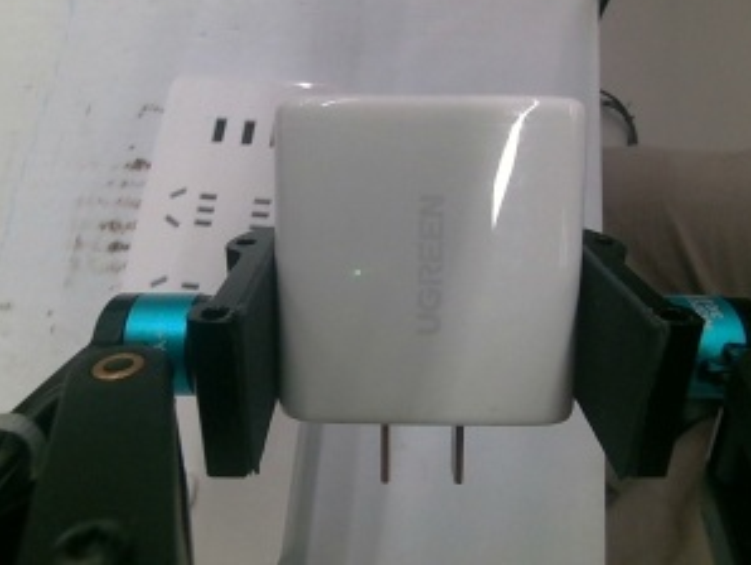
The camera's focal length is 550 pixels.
would the white UGREEN charger be more than 3 cm across
Answer in JSON. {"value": true}
Compute the depth of the white UGREEN charger in camera coordinates. Report lengths in centimeters. Answer in JSON. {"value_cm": 8.8}
